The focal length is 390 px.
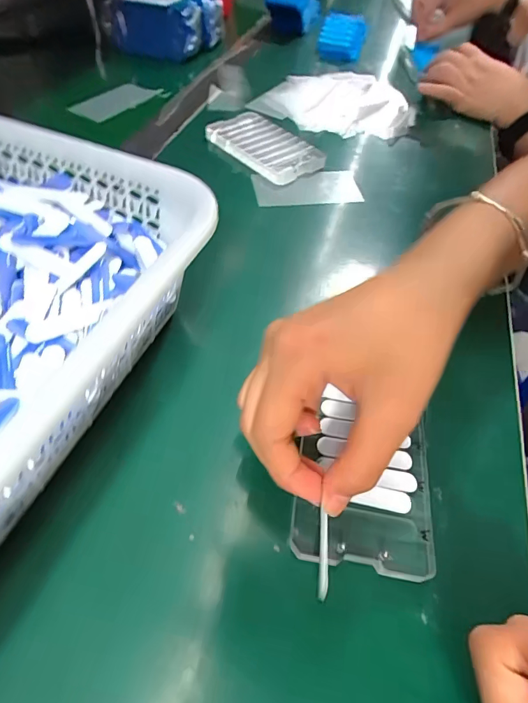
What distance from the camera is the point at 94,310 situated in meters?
0.229

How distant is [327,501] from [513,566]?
11.0cm

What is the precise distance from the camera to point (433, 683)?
0.173 metres

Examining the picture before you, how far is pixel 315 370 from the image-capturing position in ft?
0.518

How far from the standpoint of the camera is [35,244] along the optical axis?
235mm

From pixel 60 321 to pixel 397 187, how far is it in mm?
345

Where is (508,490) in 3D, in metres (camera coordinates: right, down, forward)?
(0.137, 0.078, 0.219)

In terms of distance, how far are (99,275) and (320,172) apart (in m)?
0.265

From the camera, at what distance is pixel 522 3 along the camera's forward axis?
604mm

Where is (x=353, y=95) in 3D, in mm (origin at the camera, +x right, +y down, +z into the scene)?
(126, -361, 550)

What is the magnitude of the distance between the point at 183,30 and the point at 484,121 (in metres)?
0.423

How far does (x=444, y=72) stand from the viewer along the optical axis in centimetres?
49.4

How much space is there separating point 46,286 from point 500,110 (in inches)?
21.71

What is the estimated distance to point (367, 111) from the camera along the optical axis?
485mm

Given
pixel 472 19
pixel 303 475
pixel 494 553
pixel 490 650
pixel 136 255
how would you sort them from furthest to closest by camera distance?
pixel 472 19 → pixel 136 255 → pixel 494 553 → pixel 303 475 → pixel 490 650

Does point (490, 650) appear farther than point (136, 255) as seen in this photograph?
No

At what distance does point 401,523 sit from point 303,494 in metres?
0.062

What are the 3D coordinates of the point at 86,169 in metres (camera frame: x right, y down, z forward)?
(-0.116, -0.119, 0.256)

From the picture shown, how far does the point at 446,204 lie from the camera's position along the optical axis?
0.229 m

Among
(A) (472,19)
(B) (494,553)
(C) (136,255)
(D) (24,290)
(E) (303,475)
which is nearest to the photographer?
(E) (303,475)

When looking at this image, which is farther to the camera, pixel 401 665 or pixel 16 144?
pixel 16 144

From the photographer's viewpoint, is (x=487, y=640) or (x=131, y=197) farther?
(x=131, y=197)

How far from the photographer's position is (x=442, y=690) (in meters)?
0.171
